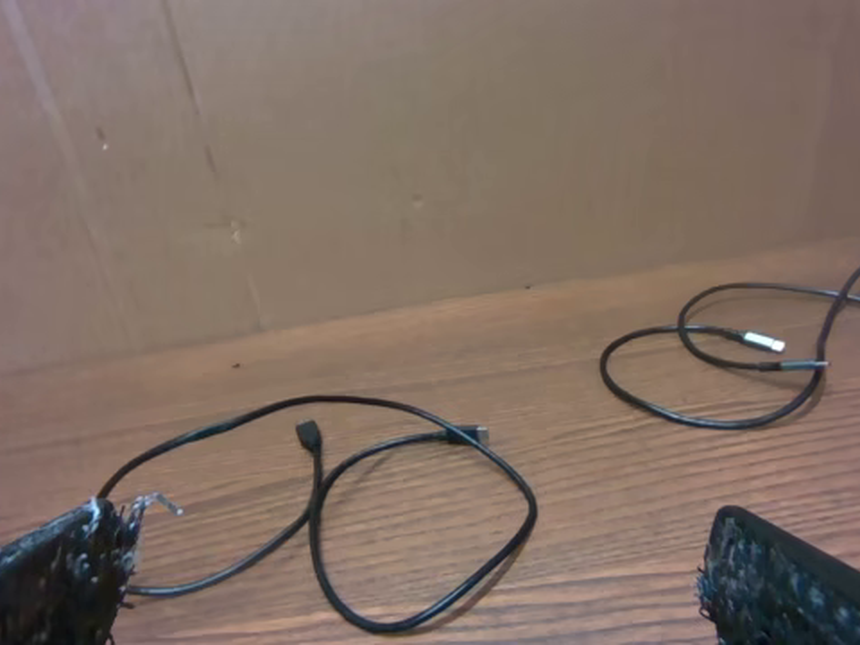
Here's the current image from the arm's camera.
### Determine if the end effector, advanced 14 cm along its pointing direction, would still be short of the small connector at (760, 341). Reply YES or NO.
YES.

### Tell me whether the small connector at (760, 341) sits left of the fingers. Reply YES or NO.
NO.

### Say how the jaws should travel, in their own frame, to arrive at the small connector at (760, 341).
Right 25.9 cm / down 13.2 cm / forward 33.5 cm.

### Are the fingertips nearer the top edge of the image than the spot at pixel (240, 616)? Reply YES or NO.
YES.

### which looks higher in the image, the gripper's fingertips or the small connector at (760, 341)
The small connector at (760, 341).

